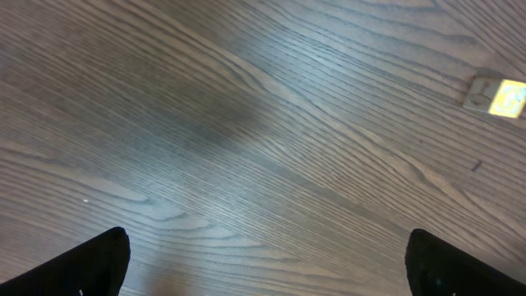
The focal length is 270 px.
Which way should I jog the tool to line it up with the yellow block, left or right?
Right.
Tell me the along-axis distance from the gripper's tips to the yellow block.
6.2 inches.
